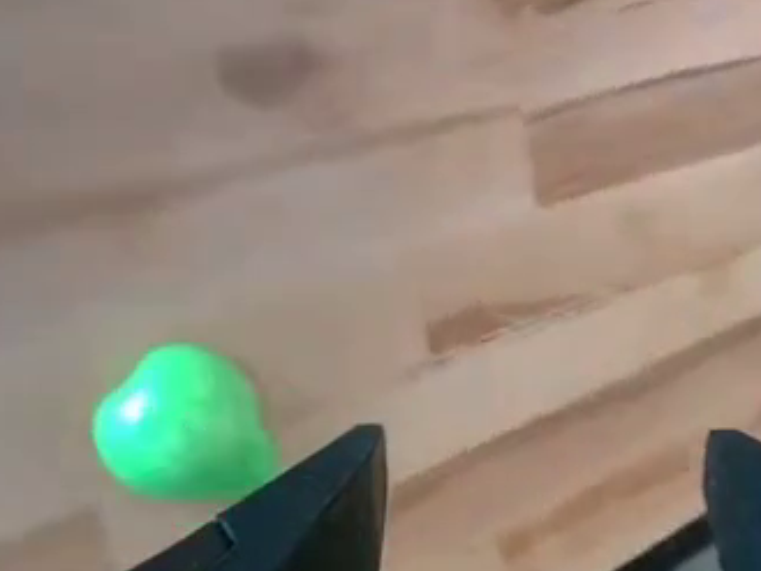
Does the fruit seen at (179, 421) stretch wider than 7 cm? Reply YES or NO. NO
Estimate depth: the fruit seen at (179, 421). about 22.2 cm
